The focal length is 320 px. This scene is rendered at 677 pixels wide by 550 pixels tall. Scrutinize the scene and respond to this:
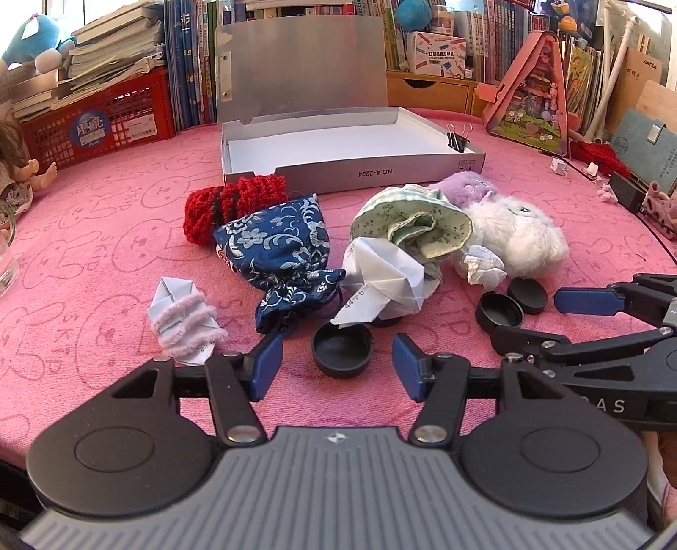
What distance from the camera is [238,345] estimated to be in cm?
17.4

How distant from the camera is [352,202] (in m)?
0.30

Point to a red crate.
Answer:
(102, 123)

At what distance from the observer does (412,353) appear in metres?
0.11

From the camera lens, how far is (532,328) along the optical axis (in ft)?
0.61

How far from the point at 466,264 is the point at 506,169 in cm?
28.4

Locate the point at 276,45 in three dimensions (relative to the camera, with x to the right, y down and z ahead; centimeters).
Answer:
(-11.3, -40.5, 46.9)

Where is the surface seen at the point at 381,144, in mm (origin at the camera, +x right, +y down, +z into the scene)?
(60, -174, 424)

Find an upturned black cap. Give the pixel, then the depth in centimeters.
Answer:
(343,348), 17.1 centimeters

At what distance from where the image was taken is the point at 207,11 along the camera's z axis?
40.5 centimetres

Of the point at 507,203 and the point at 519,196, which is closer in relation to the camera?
the point at 507,203

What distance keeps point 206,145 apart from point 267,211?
12.71 inches

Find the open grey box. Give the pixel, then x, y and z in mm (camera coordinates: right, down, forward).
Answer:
(339,146), at (1, -164, 412)

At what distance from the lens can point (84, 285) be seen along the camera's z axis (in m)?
0.20

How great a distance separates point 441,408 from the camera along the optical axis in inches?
2.76

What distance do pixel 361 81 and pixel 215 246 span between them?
450 mm

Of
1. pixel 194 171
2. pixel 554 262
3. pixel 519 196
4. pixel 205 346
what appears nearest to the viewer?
pixel 205 346

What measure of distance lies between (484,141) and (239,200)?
464 mm

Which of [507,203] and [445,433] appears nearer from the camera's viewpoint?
[445,433]

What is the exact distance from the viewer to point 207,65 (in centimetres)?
46.9
